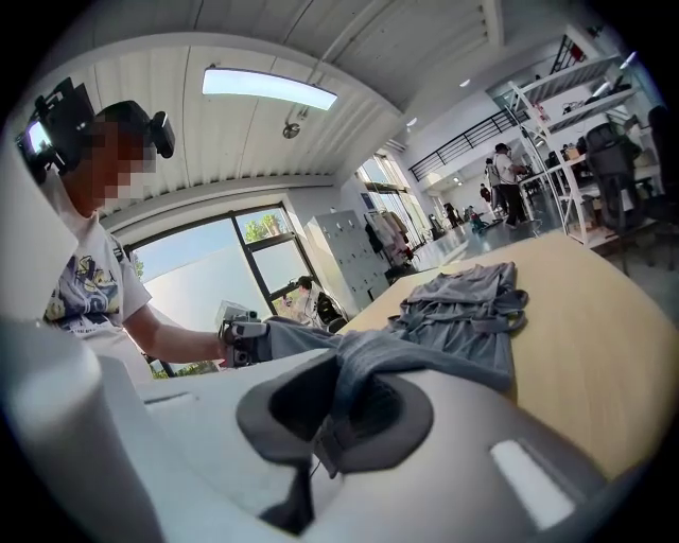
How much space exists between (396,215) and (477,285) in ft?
11.85

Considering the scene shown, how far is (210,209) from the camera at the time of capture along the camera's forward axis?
1.86 m

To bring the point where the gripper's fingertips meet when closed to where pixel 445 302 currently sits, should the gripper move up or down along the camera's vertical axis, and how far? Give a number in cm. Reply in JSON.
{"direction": "down", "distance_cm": 5.7}

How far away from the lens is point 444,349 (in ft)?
1.06

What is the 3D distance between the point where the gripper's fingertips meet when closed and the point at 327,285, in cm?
262.0

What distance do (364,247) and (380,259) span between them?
0.87m

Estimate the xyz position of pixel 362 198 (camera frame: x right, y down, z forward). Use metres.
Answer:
(0.539, -1.840, 3.816)

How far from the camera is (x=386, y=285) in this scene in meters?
2.82

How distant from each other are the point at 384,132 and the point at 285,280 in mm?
2954

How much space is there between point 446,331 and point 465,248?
10.693 feet

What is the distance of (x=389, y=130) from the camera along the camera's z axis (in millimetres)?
2025

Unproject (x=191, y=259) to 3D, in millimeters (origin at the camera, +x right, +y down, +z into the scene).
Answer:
(-2161, -179, 1814)

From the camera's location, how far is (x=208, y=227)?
2.02 meters

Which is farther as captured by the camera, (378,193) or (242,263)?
(378,193)

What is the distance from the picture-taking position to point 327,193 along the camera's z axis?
10.385 feet

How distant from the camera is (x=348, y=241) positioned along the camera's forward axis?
2549 millimetres

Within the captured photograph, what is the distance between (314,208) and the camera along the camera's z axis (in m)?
2.87

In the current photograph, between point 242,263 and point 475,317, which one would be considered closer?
point 475,317

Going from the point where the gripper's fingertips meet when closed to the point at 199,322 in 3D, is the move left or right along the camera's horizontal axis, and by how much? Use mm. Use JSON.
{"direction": "left", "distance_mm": 1920}

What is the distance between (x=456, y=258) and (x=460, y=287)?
2568 millimetres

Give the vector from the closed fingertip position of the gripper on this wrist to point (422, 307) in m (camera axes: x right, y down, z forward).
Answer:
(0.318, 0.082, 0.457)

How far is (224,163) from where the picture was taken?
62.38 inches

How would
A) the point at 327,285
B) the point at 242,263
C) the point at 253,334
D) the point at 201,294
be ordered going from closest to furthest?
the point at 253,334, the point at 201,294, the point at 242,263, the point at 327,285

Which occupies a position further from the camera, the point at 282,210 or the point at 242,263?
the point at 282,210

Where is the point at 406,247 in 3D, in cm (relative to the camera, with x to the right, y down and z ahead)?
(158.5, -57.8, 366.7)

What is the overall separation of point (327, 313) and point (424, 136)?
848.4cm

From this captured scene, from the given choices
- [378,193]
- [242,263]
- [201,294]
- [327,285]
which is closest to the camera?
[201,294]
